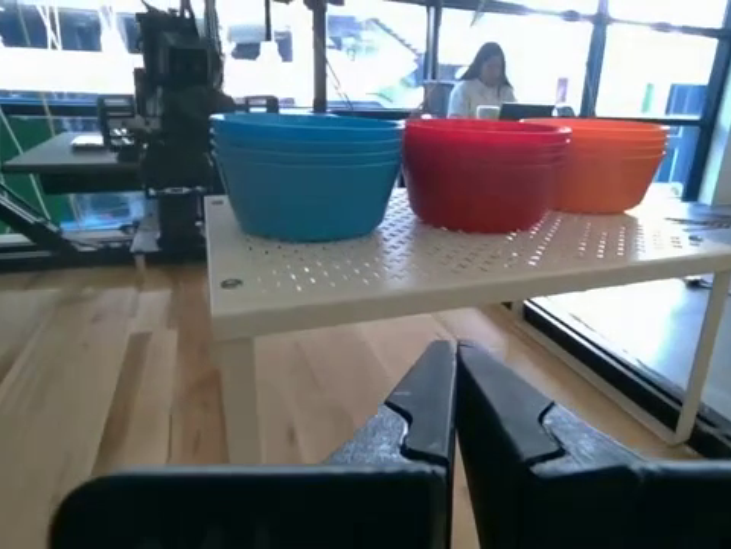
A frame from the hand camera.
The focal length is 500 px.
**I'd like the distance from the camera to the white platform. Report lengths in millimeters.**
253

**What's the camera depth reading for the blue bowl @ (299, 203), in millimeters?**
257

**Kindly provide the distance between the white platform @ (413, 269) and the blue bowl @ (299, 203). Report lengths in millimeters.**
69

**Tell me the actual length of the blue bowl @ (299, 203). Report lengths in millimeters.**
90

